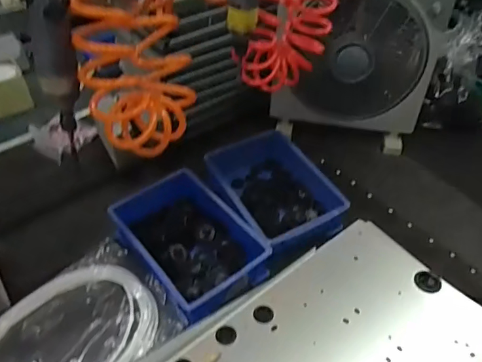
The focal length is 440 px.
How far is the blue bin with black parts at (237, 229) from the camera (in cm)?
88.6
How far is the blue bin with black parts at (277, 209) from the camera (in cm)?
98.1
